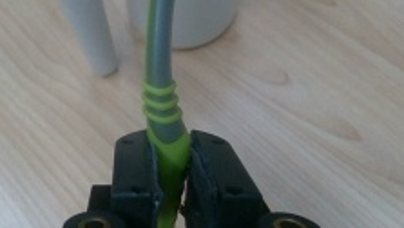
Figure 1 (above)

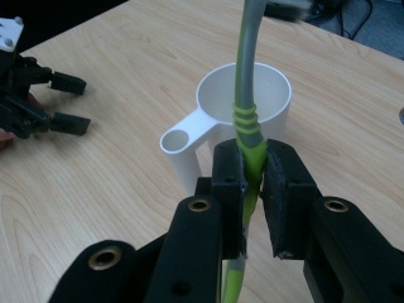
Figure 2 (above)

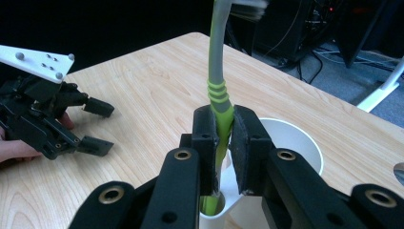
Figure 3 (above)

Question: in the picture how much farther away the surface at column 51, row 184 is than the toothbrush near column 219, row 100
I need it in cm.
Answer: 16.1 centimetres

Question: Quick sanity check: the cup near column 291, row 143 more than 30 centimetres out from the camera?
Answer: no

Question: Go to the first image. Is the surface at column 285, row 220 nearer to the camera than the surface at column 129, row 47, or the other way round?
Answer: the surface at column 285, row 220

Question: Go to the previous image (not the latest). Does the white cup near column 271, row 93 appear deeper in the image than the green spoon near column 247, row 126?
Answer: yes

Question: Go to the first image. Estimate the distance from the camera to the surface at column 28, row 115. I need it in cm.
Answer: 23.0 centimetres

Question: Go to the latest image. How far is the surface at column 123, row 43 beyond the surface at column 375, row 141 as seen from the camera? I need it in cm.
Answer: 66.4 centimetres

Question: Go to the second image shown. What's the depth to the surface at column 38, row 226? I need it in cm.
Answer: 28.6 centimetres

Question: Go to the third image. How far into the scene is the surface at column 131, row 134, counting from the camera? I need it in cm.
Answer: 31.5 centimetres

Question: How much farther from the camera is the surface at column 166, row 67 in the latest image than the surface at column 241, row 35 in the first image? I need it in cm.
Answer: 19.4 centimetres

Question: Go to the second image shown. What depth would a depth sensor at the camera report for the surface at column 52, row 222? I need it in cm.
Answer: 28.6 centimetres

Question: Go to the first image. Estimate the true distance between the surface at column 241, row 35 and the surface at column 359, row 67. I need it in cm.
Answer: 7.1 centimetres

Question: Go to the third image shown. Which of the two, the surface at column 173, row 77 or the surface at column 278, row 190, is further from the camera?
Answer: the surface at column 173, row 77

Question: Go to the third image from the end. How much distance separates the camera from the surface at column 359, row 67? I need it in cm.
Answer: 25.5 centimetres

